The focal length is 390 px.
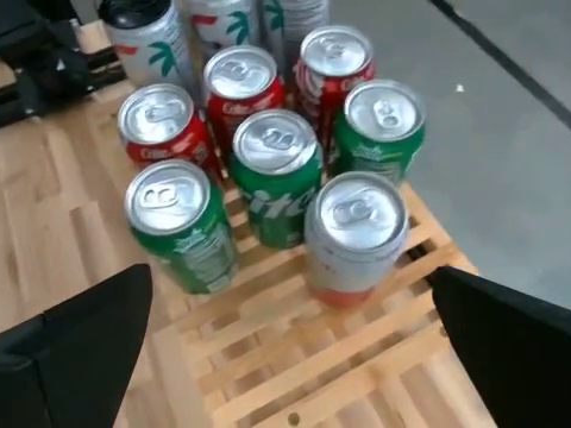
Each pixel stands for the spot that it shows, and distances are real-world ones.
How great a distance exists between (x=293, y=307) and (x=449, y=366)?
250mm

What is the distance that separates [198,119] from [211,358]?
0.630 ft

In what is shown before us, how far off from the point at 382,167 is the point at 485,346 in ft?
0.657

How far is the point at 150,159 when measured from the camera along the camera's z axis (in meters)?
0.274

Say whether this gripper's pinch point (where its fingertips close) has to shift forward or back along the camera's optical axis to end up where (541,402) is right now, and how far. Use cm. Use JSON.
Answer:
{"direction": "back", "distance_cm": 3.6}

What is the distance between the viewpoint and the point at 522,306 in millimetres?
81

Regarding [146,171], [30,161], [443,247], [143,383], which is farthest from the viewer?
[30,161]

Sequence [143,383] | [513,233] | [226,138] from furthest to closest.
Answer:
1. [513,233]
2. [143,383]
3. [226,138]

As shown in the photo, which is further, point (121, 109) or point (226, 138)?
point (226, 138)

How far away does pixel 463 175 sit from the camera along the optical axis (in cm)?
152.8

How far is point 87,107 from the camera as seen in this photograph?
0.663 metres

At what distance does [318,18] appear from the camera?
31.5cm

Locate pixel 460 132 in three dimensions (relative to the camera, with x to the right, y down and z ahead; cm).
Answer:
(72.0, -33.6, 162.4)

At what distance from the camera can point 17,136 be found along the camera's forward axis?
639 mm

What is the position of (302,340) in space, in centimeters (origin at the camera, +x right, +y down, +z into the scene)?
(1.4, 10.5, 32.1)

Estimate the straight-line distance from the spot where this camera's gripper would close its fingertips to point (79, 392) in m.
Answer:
0.061

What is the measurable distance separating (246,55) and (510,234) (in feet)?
4.589

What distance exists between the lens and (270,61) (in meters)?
0.295

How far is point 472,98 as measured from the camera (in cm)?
170.9

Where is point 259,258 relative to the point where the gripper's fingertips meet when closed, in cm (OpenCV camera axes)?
(-2.9, 2.2, 24.5)

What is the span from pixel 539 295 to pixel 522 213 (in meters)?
0.306

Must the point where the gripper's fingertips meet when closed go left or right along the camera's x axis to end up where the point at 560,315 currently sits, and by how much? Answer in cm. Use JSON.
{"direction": "right", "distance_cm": 4.9}

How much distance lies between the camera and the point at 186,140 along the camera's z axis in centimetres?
27.3

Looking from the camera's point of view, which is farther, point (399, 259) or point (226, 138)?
point (399, 259)

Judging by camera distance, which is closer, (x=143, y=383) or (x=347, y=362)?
(x=347, y=362)

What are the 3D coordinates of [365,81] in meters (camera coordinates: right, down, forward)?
(0.060, -0.100, 0.295)

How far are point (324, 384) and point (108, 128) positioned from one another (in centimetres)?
54.7
